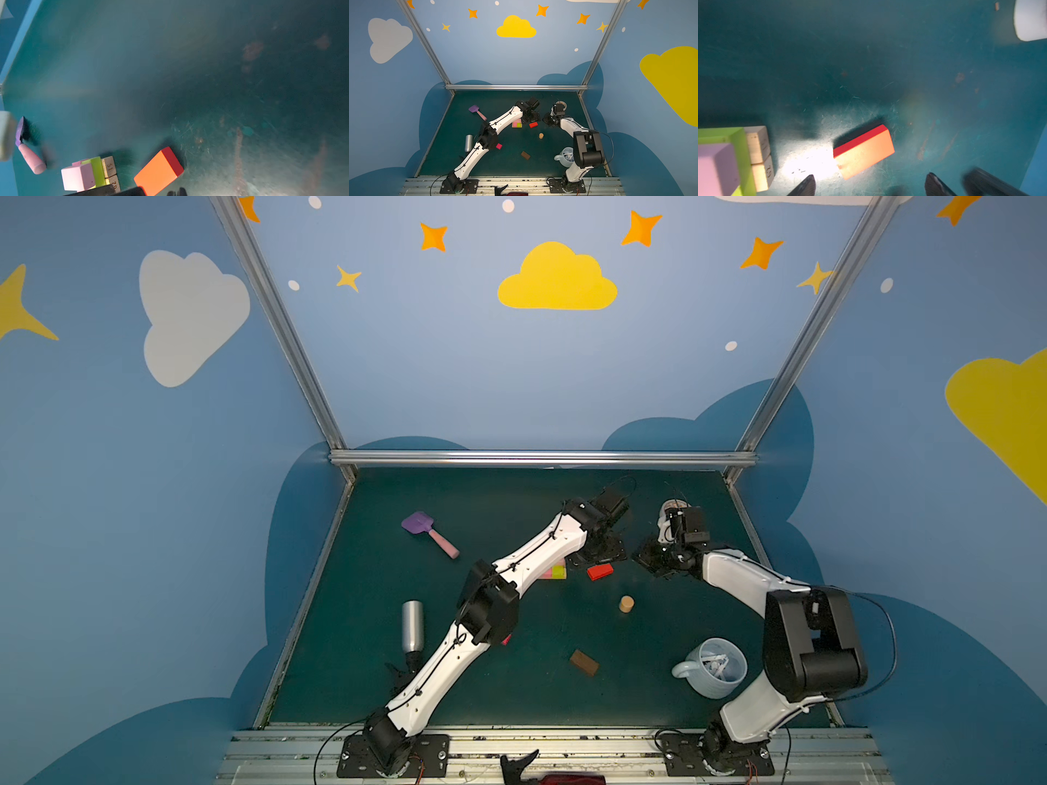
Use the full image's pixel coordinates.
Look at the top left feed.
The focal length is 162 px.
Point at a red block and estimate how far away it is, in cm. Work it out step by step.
Pixel: (154, 173)
Opposite edges: (149, 161), (168, 185)
Size in the image = √((168 - 149)² + (185 - 161)²) = 31 px
Physical size ≈ 3.0 cm
Depth = focal length · physical size / size in the image = 162 · 3.0 / 31 = 15.7 cm
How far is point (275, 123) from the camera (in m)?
0.12
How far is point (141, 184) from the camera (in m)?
0.19
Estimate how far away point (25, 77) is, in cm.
44.8
